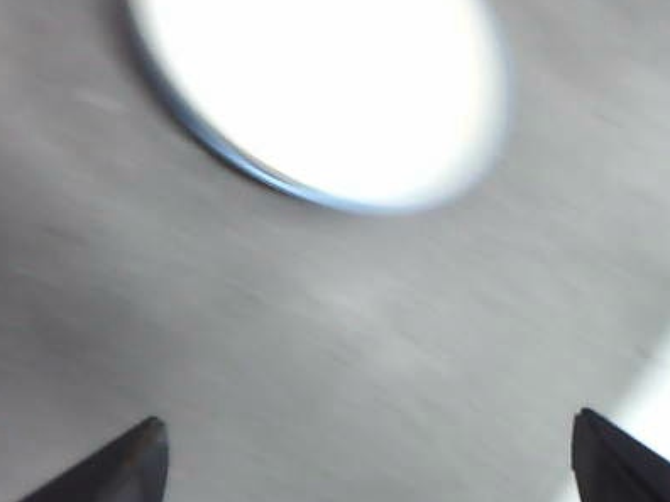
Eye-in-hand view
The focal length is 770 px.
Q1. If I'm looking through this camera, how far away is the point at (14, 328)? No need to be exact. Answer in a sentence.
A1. From where the picture was taken, the point at (14, 328) is about 31 centimeters away.

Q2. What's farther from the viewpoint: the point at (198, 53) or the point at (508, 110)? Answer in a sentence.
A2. Between the point at (198, 53) and the point at (508, 110), the one lying at greater depth is the point at (508, 110).

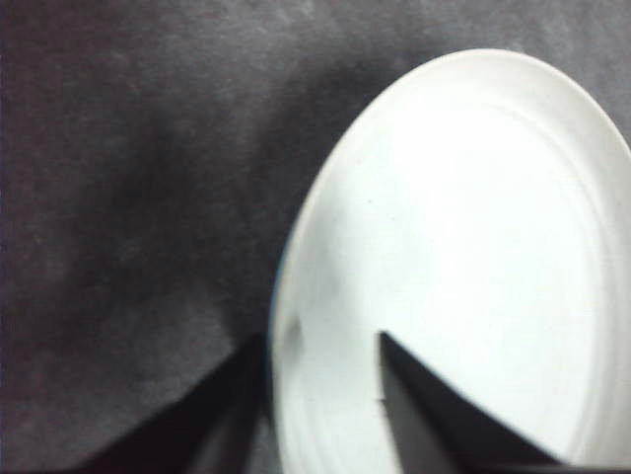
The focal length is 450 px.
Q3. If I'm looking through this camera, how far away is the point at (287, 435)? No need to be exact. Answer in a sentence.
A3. From where the picture was taken, the point at (287, 435) is about 14 centimeters away.

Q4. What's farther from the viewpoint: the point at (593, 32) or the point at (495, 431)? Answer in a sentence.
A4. Between the point at (593, 32) and the point at (495, 431), the one lying at greater depth is the point at (593, 32).

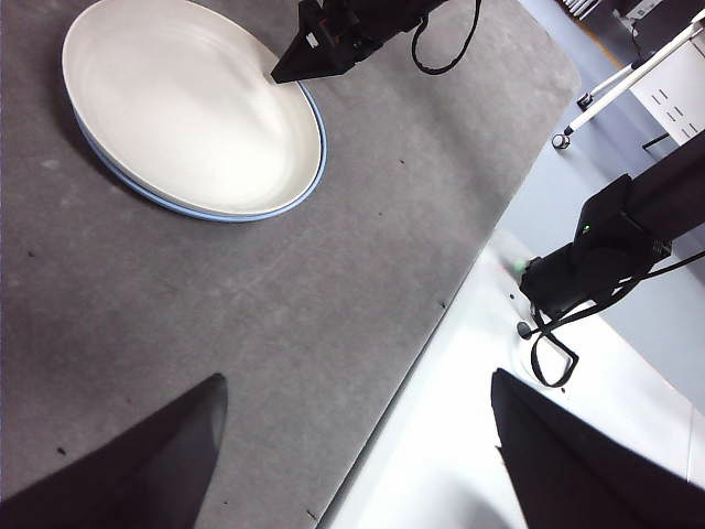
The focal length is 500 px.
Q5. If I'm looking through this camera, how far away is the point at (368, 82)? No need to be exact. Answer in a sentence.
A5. From where the picture was taken, the point at (368, 82) is about 55 centimeters away.

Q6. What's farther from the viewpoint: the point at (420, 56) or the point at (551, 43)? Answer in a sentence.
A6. Between the point at (420, 56) and the point at (551, 43), the one lying at greater depth is the point at (551, 43).

